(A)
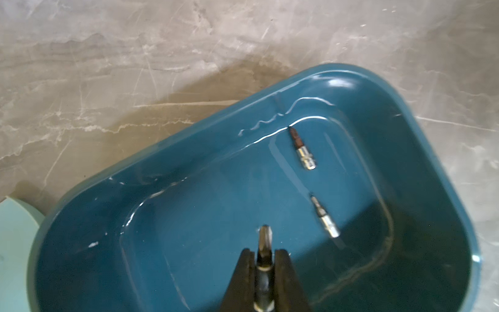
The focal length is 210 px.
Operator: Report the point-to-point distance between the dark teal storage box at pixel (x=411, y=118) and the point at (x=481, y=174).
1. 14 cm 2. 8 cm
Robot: 1.
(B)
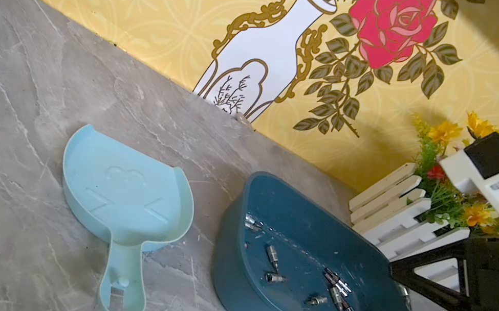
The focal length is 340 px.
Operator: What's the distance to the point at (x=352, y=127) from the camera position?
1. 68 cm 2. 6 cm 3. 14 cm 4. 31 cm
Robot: 1.
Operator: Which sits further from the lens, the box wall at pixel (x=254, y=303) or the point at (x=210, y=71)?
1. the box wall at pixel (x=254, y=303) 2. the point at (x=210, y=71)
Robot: 2.
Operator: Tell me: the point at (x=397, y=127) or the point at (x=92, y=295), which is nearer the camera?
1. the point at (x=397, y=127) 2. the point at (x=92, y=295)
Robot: 2.
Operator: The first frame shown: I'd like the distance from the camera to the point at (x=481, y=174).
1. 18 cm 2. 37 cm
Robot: 1.
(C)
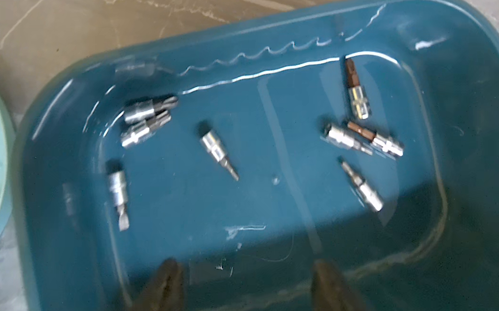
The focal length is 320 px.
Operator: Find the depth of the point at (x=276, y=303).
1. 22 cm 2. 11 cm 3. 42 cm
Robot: 1.
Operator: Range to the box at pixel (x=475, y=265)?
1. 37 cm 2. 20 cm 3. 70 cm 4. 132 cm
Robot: 2.
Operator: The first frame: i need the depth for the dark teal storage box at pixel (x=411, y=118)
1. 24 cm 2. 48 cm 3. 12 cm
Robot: 3.
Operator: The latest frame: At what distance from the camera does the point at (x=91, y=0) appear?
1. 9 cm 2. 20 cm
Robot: 2.
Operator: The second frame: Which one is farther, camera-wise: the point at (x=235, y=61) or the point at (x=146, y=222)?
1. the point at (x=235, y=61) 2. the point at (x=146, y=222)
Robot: 1.
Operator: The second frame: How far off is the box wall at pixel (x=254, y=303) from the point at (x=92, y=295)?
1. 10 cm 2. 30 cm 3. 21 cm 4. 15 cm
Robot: 4.
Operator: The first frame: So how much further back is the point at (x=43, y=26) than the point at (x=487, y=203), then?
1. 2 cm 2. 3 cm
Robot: 2.
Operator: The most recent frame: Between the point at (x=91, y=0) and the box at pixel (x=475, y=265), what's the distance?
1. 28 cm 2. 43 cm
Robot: 1.
